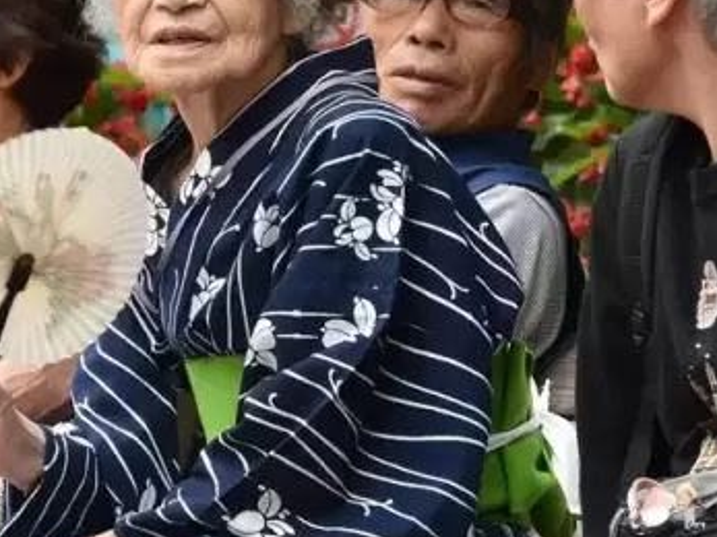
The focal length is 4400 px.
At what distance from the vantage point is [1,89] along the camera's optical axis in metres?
7.97

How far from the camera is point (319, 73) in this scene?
6.28 m

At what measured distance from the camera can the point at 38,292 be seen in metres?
5.86

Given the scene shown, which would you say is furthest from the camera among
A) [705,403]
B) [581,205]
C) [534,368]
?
[581,205]

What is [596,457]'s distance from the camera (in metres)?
5.94

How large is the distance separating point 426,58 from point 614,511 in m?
1.68

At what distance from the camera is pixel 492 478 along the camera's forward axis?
19.9 ft

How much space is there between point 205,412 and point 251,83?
500mm

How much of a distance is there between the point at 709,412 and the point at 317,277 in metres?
0.59

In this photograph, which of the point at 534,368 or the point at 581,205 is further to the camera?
the point at 581,205

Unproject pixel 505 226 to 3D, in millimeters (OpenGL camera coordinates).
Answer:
(232, 67, -6970)

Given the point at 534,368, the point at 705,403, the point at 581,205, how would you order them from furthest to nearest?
the point at 581,205, the point at 534,368, the point at 705,403

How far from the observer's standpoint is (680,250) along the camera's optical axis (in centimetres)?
554

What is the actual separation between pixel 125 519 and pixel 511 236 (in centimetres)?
132

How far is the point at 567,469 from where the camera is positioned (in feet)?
21.3

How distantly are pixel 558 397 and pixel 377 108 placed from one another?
1105 millimetres

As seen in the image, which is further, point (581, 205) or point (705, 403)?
point (581, 205)

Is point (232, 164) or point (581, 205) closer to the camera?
point (232, 164)

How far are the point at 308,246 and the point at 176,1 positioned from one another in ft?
2.10

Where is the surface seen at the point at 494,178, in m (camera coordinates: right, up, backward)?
(0.22, 0.15, -7.16)

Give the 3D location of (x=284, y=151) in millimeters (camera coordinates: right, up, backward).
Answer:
(-103, 161, -6069)

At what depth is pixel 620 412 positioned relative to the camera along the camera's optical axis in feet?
19.3

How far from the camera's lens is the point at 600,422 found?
592 cm
